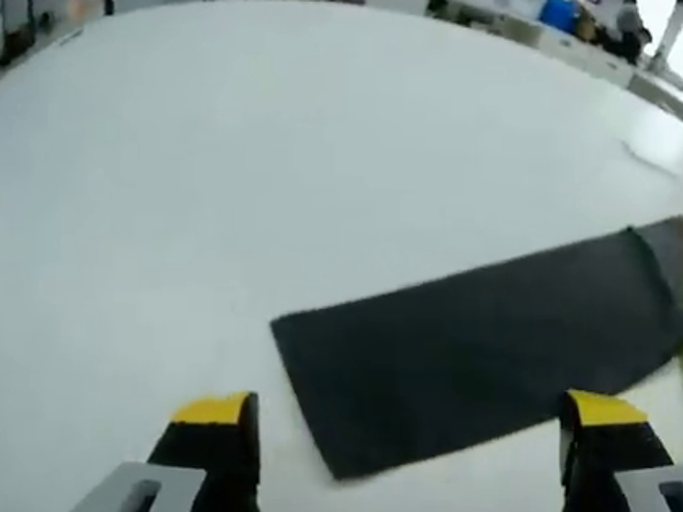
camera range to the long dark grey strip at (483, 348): 0.170 meters.
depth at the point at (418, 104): 0.363 meters.
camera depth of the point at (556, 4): 1.525 meters.
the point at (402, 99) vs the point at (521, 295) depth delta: 0.172 meters.
